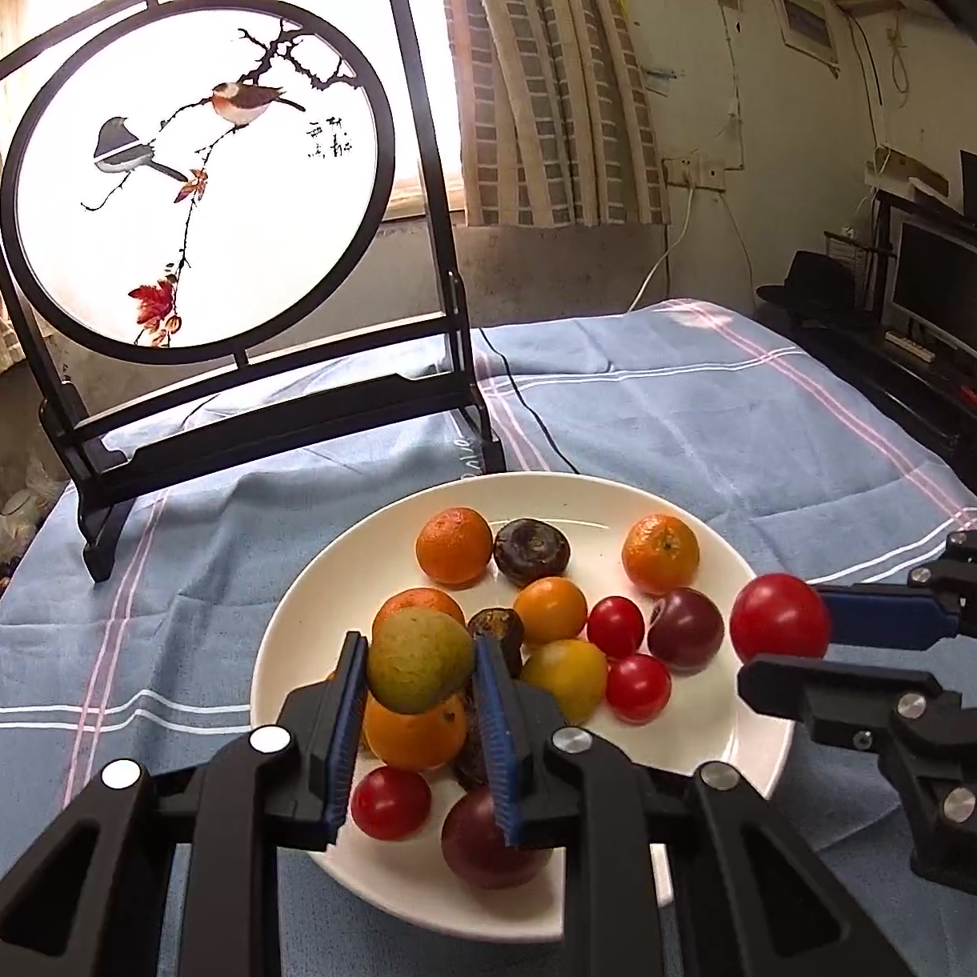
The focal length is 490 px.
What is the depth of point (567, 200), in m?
0.730
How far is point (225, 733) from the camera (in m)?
0.232
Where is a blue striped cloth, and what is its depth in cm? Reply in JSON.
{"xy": [686, 402], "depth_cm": 40.6}
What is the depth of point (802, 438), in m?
0.337
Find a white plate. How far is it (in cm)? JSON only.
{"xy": [334, 598], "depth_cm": 26.7}
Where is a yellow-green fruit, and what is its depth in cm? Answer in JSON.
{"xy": [418, 655], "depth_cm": 10.6}
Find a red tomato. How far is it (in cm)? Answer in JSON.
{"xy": [392, 799], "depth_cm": 16.5}
